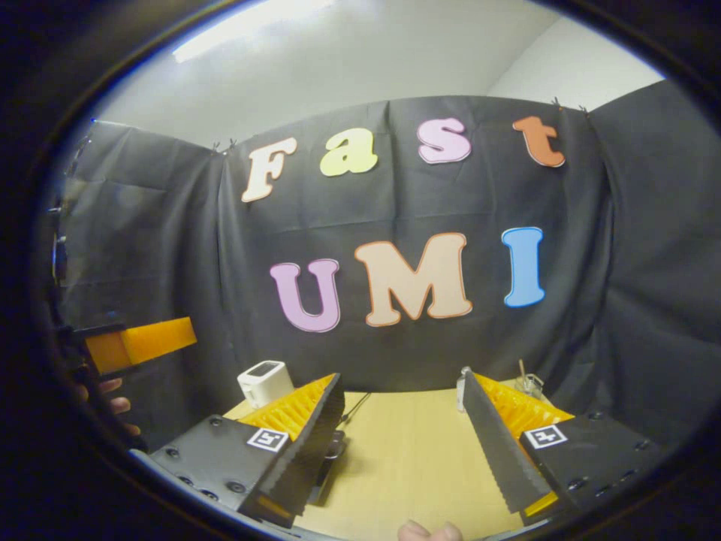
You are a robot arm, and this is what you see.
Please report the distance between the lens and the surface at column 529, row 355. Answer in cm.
~68.0 centimetres
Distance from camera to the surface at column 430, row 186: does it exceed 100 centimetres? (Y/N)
N
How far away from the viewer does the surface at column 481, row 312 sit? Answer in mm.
~727 millimetres
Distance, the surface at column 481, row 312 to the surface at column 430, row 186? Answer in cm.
~51.7 centimetres
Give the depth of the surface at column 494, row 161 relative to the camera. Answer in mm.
~672 millimetres
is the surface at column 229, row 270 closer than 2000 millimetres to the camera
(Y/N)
Y
